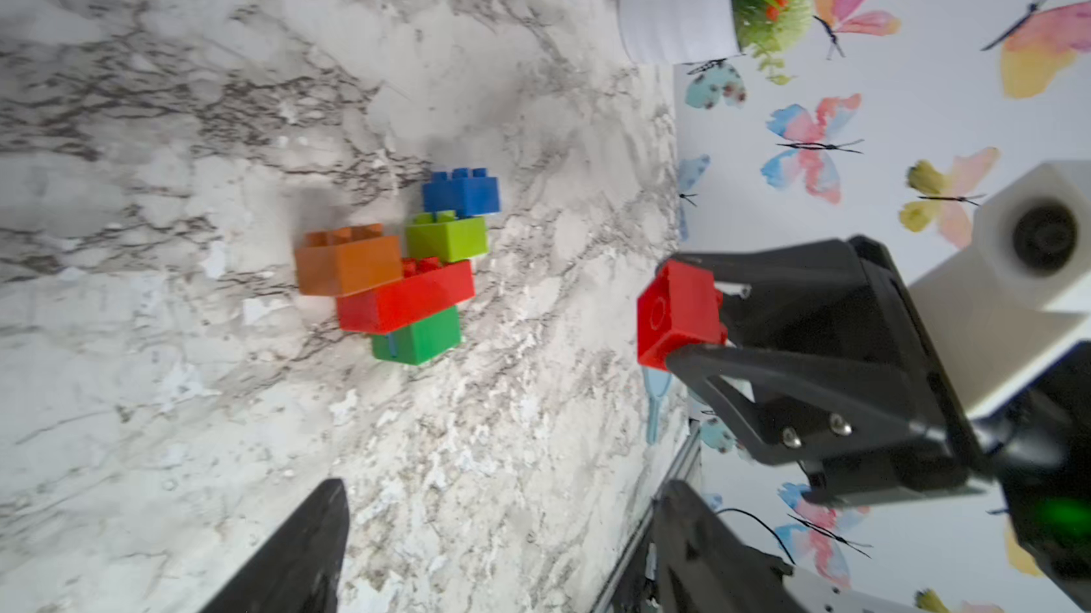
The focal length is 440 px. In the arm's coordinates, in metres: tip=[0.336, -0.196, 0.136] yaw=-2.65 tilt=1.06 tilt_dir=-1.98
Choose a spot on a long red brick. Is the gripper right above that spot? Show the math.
Long red brick: at (407, 298)
Spot straight below the gripper: (231, 410)
Offset right in the image: about 0.057 m
Offset up in the image: about 0.041 m
Image right, in the arm's axes = (cos(yaw), sin(yaw)) = (cos(-2.65), sin(-2.65)) = (-0.882, -0.472)
Image up, in the arm's axes = (-sin(yaw), cos(yaw)) = (0.472, -0.882)
Move = offset right * image right + offset up * image up = 0.057 * (-0.882, -0.472) + 0.041 * (0.472, -0.882) = (-0.031, -0.063) m
New position = tip + move = (0.336, -0.196) + (-0.031, -0.063) = (0.305, -0.259) m
Length of the move = sqrt((-0.031)^2 + (-0.063)^2) = 0.070 m
Lined up (within 0.02 m)? 0.070 >= 0.02, so no
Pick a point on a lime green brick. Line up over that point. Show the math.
Lime green brick: at (446, 236)
Spot straight below the gripper: (231, 410)
Offset right in the image: about 0.082 m
Offset up in the image: about 0.070 m
Image right, in the arm's axes = (cos(yaw), sin(yaw)) = (cos(-2.65), sin(-2.65)) = (-0.882, -0.472)
Image up, in the arm's axes = (-sin(yaw), cos(yaw)) = (0.472, -0.882)
Move = offset right * image right + offset up * image up = 0.082 * (-0.882, -0.472) + 0.070 * (0.472, -0.882) = (-0.039, -0.100) m
New position = tip + move = (0.336, -0.196) + (-0.039, -0.100) = (0.297, -0.296) m
Length of the move = sqrt((-0.039)^2 + (-0.100)^2) = 0.107 m
Lined up before moving (within 0.02 m)? 0.107 >= 0.02, so no
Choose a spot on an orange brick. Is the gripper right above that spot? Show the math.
Orange brick: at (346, 259)
Spot straight below the gripper: (231, 410)
Offset right in the image: about 0.024 m
Offset up in the image: about 0.055 m
Image right, in the arm's axes = (cos(yaw), sin(yaw)) = (cos(-2.65), sin(-2.65)) = (-0.882, -0.472)
Image up, in the arm's axes = (-sin(yaw), cos(yaw)) = (0.472, -0.882)
Move = offset right * image right + offset up * image up = 0.024 * (-0.882, -0.472) + 0.055 * (0.472, -0.882) = (0.005, -0.060) m
New position = tip + move = (0.336, -0.196) + (0.005, -0.060) = (0.341, -0.256) m
Length of the move = sqrt(0.005^2 + (-0.060)^2) = 0.060 m
Lined up (within 0.02 m)? 0.060 >= 0.02, so no
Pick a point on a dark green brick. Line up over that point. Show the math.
Dark green brick: at (420, 333)
Spot straight below the gripper: (231, 410)
Offset right in the image: about 0.067 m
Offset up in the image: about 0.025 m
Image right, in the arm's axes = (cos(yaw), sin(yaw)) = (cos(-2.65), sin(-2.65)) = (-0.882, -0.472)
Image up, in the arm's axes = (-sin(yaw), cos(yaw)) = (0.472, -0.882)
Move = offset right * image right + offset up * image up = 0.067 * (-0.882, -0.472) + 0.025 * (0.472, -0.882) = (-0.047, -0.054) m
New position = tip + move = (0.336, -0.196) + (-0.047, -0.054) = (0.289, -0.250) m
Length of the move = sqrt((-0.047)^2 + (-0.054)^2) = 0.072 m
Lined up before moving (within 0.02 m)? 0.072 >= 0.02, so no
